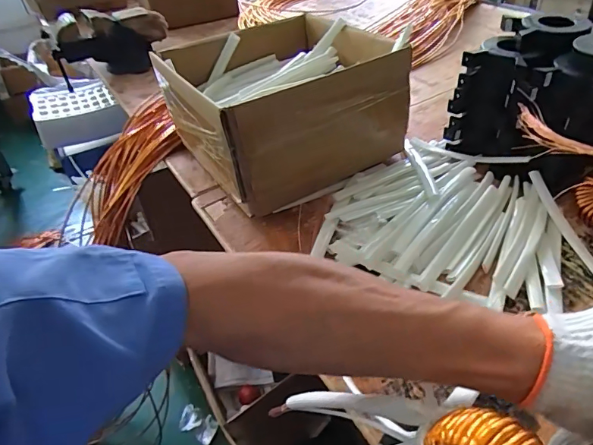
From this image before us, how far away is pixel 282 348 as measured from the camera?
0.940 feet

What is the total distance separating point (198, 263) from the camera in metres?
0.311

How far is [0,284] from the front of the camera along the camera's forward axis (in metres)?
0.230

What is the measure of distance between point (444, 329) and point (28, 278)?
0.237 metres

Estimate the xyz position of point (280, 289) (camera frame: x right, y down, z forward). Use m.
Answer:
(-0.010, 0.044, 0.288)

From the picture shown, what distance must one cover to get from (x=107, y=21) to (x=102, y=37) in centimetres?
4.5

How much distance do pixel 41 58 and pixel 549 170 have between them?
2.696 metres

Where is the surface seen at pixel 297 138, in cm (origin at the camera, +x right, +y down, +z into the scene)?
(0.3, -11.5, 58.7)

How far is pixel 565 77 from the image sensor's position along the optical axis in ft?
1.862

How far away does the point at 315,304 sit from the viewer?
28.3 centimetres

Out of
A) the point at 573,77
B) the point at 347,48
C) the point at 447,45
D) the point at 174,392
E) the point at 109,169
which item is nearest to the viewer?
the point at 573,77

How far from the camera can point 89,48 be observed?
122.6 cm

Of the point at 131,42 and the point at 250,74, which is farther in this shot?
the point at 131,42

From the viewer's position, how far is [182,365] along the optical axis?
55.12 inches

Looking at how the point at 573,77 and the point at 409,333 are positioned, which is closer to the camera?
the point at 409,333

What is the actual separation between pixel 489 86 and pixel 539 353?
1.738 feet

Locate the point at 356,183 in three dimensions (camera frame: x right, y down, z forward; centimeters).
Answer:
(9.8, -6.3, 67.8)

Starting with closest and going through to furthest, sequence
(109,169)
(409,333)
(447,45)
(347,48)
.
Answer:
1. (409,333)
2. (347,48)
3. (109,169)
4. (447,45)

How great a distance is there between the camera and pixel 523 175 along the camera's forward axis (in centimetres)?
64.0

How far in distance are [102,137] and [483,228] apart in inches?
63.49

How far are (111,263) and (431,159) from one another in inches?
22.62

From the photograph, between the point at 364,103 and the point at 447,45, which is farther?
the point at 447,45

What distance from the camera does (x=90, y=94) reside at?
1.945 meters
